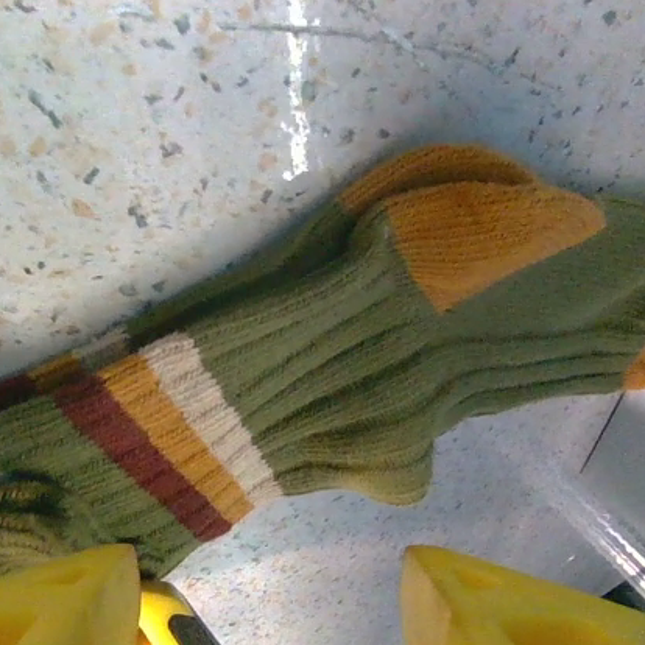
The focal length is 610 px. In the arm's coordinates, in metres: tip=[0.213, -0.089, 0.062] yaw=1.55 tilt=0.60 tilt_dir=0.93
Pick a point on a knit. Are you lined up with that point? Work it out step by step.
Knit: at (496, 292)
Spot straight below the gripper: (153, 375)
Error right in the image ≈ 0.100 m
Error up in the image ≈ -0.020 m (as if seen from straight overhead; perspective puts the point's pixel above the landing spot)
Image right, in the arm's axes = (cos(yaw), sin(yaw)) = (cos(1.55), sin(1.55)) = (0.021, 1.000)
Image up, in the arm's axes = (-sin(yaw), cos(yaw)) = (-1.000, 0.021)
Move = error right · image right + error up · image up = 0.100 · (0.021, 1.000) + (-0.020) · (-1.000, 0.021) = (0.022, 0.100) m
Goal = tip + move = (0.213, -0.089) + (0.022, 0.100) = (0.235, 0.011) m
Distance to move = √(0.022² + 0.100²) = 0.102 m
Lined up (within 0.02 m)? 0.102 ≥ 0.02, so no
